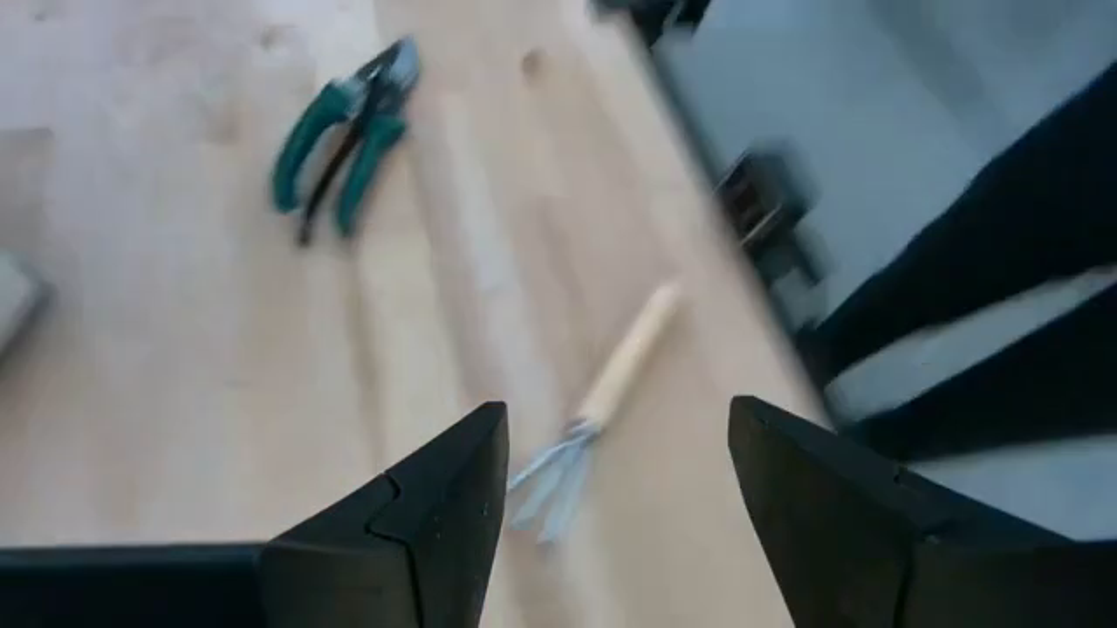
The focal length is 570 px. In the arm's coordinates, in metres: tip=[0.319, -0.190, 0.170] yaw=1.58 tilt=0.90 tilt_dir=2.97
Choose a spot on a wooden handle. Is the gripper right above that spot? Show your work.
Wooden handle: at (615, 381)
Where the gripper would land: (506, 549)
Offset right in the picture ≈ 0.052 m
Offset up in the picture ≈ 0.083 m
Picture right, in the arm's axes = (cos(yaw), sin(yaw)) = (cos(1.58), sin(1.58)) = (-0.009, 1.000)
Picture up, in the arm's axes = (-sin(yaw), cos(yaw)) = (-1.000, -0.009)
Move = offset right * picture right + offset up * picture up = 0.052 * (-0.009, 1.000) + 0.083 * (-1.000, -0.009) = (-0.083, 0.051) m
Target = tip + move = (0.319, -0.190) + (-0.083, 0.051) = (0.236, -0.139) m
Distance to move = sqrt((-0.083)^2 + 0.051^2) = 0.097 m
Lined up (within 0.02 m)? 0.097 >= 0.02, so no
